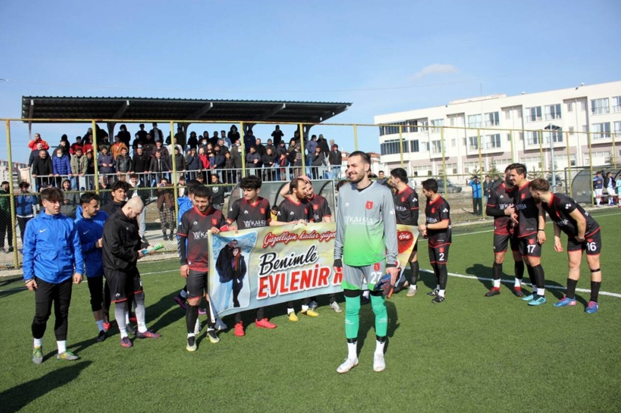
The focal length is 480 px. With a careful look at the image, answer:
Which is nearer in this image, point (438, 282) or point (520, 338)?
point (520, 338)

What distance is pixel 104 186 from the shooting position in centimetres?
1347

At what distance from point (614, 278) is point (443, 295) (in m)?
3.17

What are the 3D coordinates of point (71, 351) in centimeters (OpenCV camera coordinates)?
(-292, 178, 587)

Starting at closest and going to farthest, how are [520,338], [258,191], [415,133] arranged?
1. [520,338]
2. [258,191]
3. [415,133]

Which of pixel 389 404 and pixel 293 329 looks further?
pixel 293 329

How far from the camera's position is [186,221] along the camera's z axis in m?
6.15

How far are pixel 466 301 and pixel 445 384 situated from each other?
3.32 metres

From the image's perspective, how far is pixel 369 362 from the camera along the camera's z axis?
5097mm

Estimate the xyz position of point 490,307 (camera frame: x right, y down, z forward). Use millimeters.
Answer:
(2645, 1489, 7054)

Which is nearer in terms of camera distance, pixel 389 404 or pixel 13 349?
pixel 389 404

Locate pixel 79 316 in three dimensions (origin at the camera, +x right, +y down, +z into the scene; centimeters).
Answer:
(-373, 178, 777)

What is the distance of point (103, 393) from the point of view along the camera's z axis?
467 cm

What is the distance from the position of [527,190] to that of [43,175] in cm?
1188

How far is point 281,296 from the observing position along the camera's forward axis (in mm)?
6986

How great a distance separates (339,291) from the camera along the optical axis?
747cm

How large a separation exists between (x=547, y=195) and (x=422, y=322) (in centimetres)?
249

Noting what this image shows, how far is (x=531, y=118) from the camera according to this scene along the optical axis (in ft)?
224

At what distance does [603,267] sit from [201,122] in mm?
11022

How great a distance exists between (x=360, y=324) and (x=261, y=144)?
11.8 m

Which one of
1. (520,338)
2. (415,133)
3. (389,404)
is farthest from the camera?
(415,133)

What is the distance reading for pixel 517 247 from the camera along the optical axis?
780cm

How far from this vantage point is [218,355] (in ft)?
18.6
